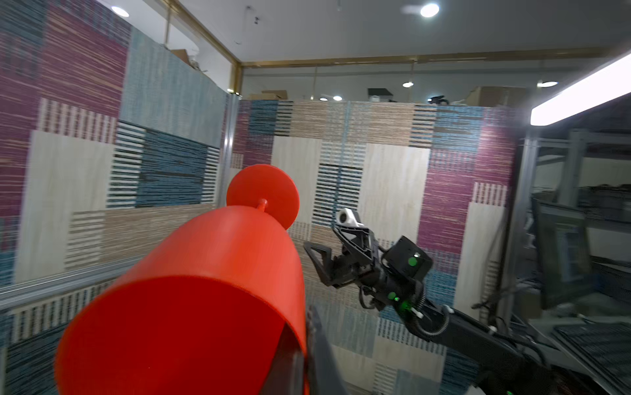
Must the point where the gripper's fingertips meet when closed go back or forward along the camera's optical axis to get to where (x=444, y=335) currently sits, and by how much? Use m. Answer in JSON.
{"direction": "forward", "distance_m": 0.316}

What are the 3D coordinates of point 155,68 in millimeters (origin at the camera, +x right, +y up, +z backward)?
(-407, 315, -611)

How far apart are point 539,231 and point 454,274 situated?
26.8 centimetres

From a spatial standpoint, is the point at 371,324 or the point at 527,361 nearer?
the point at 527,361

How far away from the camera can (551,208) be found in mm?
541

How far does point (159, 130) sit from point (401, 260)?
72.0 cm

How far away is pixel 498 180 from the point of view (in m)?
0.67

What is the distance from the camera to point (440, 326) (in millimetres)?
407

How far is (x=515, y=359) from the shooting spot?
404 millimetres

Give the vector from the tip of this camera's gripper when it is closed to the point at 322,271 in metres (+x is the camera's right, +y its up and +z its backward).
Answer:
(0.036, -0.089, -0.315)

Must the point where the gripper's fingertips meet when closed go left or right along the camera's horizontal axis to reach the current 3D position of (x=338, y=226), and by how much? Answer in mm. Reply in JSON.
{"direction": "right", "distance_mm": 61}

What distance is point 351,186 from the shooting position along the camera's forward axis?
0.79 meters

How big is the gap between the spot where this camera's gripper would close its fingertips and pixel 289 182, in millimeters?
90

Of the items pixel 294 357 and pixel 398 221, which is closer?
pixel 294 357

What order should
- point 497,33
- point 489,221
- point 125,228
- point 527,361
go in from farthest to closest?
1. point 497,33
2. point 489,221
3. point 125,228
4. point 527,361

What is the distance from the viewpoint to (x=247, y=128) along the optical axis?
3.039 feet

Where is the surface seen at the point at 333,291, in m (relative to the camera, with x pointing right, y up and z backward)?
(0.113, -0.346, -0.816)

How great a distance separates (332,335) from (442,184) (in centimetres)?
63.4

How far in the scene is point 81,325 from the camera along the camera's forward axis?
7.7cm

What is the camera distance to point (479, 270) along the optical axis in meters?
0.69

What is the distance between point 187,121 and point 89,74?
0.915ft

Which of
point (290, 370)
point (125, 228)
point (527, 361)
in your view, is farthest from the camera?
point (125, 228)

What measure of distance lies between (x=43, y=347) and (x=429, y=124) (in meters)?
1.16

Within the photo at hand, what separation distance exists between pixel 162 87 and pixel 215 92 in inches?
9.09

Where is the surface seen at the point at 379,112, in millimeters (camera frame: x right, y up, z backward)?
(263, 251, -758)

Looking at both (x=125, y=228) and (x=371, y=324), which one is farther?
(x=371, y=324)

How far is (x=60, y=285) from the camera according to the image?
511mm
